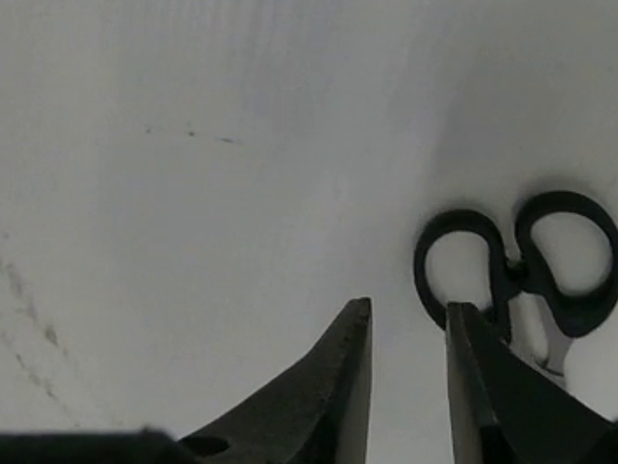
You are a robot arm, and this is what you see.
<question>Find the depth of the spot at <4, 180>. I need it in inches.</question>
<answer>Looks like 8.1 inches.</answer>
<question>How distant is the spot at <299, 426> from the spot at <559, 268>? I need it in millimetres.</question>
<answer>My estimate is 122 millimetres.</answer>
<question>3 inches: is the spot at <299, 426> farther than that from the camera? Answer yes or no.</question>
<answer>yes</answer>
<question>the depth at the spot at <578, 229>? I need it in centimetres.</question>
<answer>Maybe 17.9 centimetres.</answer>
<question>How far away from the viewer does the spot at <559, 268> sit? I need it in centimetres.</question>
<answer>Looks like 18.8 centimetres.</answer>
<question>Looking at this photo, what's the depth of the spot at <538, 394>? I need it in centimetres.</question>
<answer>About 8.7 centimetres.</answer>
